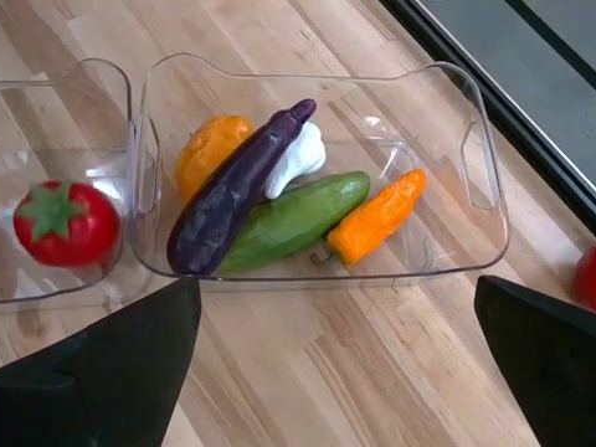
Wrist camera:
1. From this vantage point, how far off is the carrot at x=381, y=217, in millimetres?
346 millimetres.
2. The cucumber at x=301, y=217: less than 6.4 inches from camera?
No.
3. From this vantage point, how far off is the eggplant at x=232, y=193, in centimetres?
29.4 centimetres.
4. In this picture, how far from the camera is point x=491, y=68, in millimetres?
1569 millimetres.
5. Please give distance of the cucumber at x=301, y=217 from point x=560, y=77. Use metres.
1.730 metres.
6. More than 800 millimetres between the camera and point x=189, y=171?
No.
